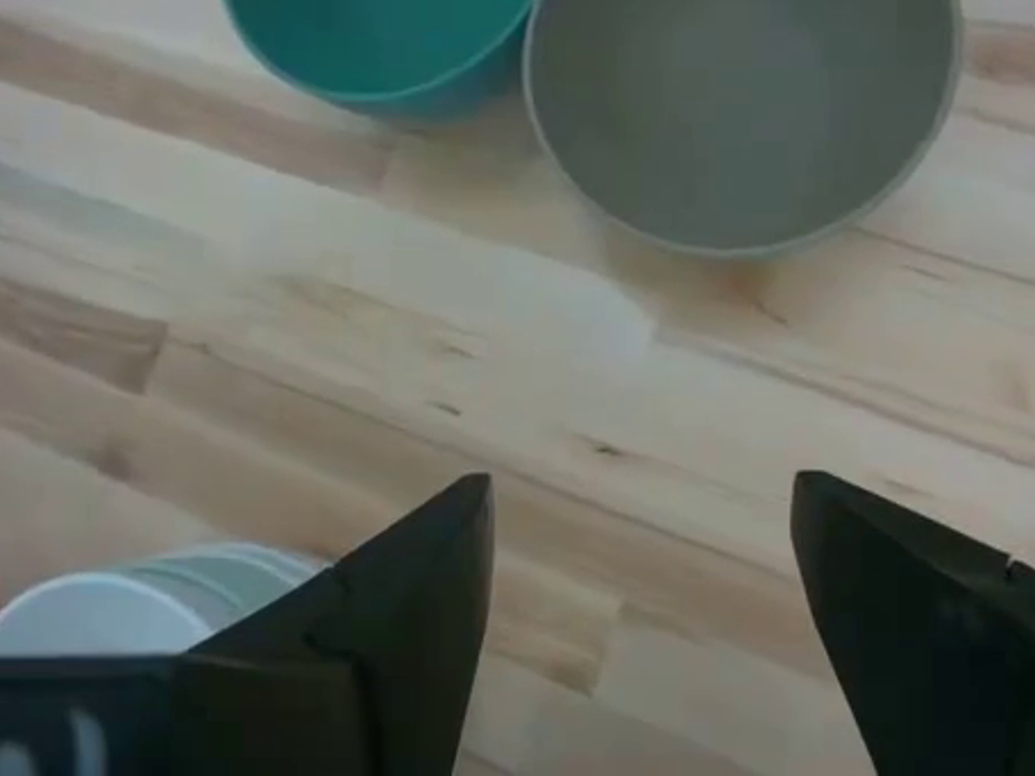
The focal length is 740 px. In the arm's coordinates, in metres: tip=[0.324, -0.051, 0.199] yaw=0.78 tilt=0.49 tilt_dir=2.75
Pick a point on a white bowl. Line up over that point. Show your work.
White bowl: pixel (128, 609)
Where the gripper would land: (693, 456)
Gap right in the image: about -0.180 m
Gap up in the image: about -0.050 m
Image right, in the arm's axes = (cos(yaw), sin(yaw)) = (cos(0.78), sin(0.78)) = (0.711, 0.703)
Image up, in the arm's axes = (-sin(yaw), cos(yaw)) = (-0.703, 0.711)
Move = gap right * image right + gap up * image up = -0.180 * (0.711, 0.703) + (-0.050) * (-0.703, 0.711) = (-0.093, -0.162) m
Goal = tip + move = (0.324, -0.051) + (-0.093, -0.162) = (0.231, -0.213) m
Length of the move = sqrt((-0.093)^2 + (-0.162)^2) = 0.187 m
Lined up before the move (within 0.02 m)? 0.187 >= 0.02, so no
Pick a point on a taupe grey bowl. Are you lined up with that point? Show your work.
Taupe grey bowl: pixel (738, 80)
Where the gripper would land: (693, 456)
Gap right in the image: about 0.020 m
Gap up in the image: about 0.154 m
Image right, in the arm's axes = (cos(yaw), sin(yaw)) = (cos(0.78), sin(0.78)) = (0.711, 0.703)
Image up, in the arm's axes = (-sin(yaw), cos(yaw)) = (-0.703, 0.711)
Move = gap right * image right + gap up * image up = 0.020 * (0.711, 0.703) + 0.154 * (-0.703, 0.711) = (-0.094, 0.124) m
Goal = tip + move = (0.324, -0.051) + (-0.094, 0.124) = (0.230, 0.073) m
Length of the move = sqrt((-0.094)^2 + 0.124^2) = 0.156 m
Lined up (within 0.02 m)? 0.156 >= 0.02, so no
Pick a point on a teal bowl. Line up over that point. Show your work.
Teal bowl: pixel (391, 35)
Where the gripper would land: (693, 456)
Gap right in the image: about -0.140 m
Gap up in the image: about 0.198 m
Image right, in the arm's axes = (cos(yaw), sin(yaw)) = (cos(0.78), sin(0.78)) = (0.711, 0.703)
Image up, in the arm's axes = (-sin(yaw), cos(yaw)) = (-0.703, 0.711)
Move = gap right * image right + gap up * image up = -0.140 * (0.711, 0.703) + 0.198 * (-0.703, 0.711) = (-0.239, 0.042) m
Goal = tip + move = (0.324, -0.051) + (-0.239, 0.042) = (0.085, -0.009) m
Length of the move = sqrt((-0.239)^2 + 0.042^2) = 0.243 m
Lined up before the move (within 0.02 m)? 0.243 >= 0.02, so no
